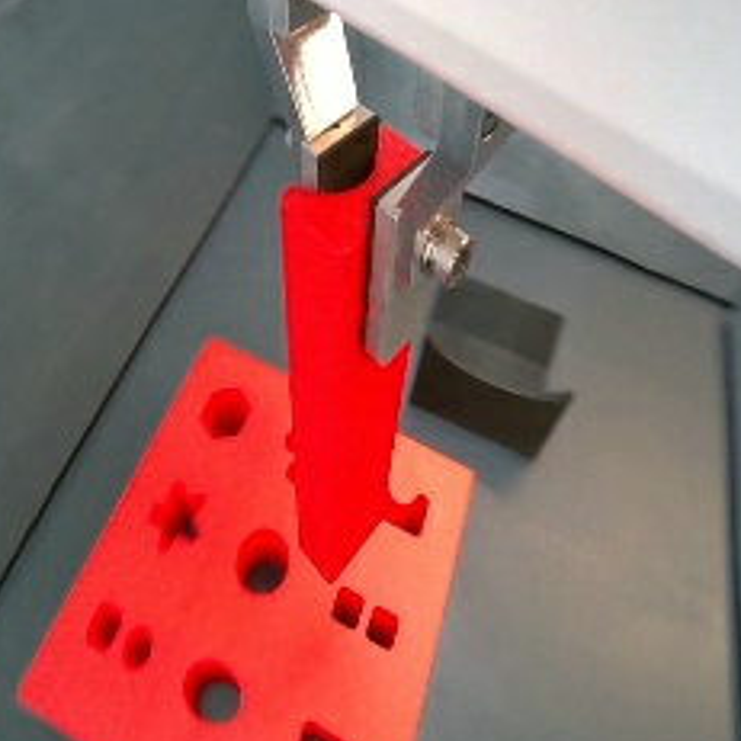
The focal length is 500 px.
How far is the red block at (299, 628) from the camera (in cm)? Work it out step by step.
Actual size ≈ 22.5 cm
Opposite edges: (106, 528), (422, 691)
Size in the image = √((422 − 106)² + (691 − 528)²) = 356 px
Distance = focal length × actual size / size in the image = 500 × 22.5 / 356 = 31.6 cm
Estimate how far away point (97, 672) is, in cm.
30.6
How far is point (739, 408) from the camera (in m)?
0.468
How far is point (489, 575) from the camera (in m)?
0.397
